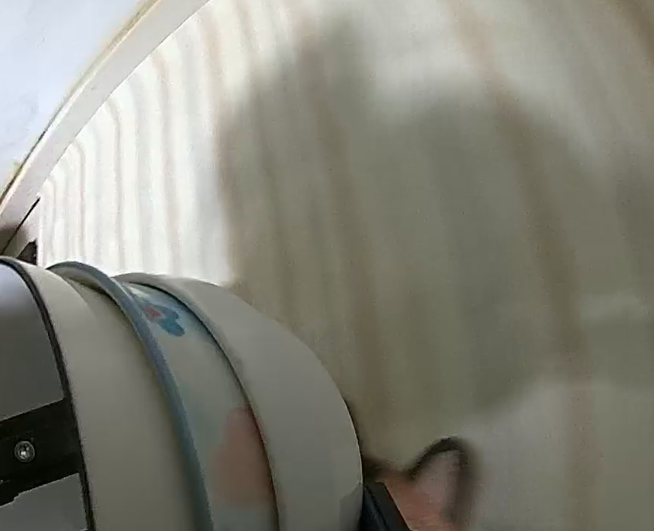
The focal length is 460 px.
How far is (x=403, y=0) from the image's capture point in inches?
8.81

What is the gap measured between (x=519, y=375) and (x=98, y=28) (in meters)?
0.394

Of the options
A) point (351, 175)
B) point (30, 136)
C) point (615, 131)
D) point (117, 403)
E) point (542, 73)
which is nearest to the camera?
point (117, 403)

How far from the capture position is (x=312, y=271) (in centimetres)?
24.0

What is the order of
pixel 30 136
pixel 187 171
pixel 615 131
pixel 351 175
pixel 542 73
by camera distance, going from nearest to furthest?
pixel 615 131 → pixel 542 73 → pixel 351 175 → pixel 187 171 → pixel 30 136

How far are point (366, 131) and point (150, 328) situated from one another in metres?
0.176

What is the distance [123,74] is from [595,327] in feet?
1.351

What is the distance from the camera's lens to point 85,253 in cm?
41.3

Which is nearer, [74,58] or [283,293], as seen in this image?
[283,293]

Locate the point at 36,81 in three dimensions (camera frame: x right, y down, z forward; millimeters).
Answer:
(-261, -194, 359)

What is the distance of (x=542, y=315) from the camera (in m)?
0.169

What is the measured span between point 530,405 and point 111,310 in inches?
6.08

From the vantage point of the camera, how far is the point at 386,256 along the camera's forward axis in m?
0.216

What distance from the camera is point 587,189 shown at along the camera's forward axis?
16.3 centimetres

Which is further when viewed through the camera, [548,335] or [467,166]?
[467,166]

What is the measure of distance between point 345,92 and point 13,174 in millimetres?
472

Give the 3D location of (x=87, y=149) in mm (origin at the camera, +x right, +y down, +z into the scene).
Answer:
(-244, -135, 439)

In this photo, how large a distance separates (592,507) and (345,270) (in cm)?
15.5

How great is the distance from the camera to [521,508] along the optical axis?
0.519 feet

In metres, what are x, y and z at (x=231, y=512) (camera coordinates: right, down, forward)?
(-0.016, 0.043, 0.071)

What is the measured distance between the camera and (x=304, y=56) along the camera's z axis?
0.857 ft

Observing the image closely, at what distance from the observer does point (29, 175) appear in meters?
0.484

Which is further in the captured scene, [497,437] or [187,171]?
[187,171]
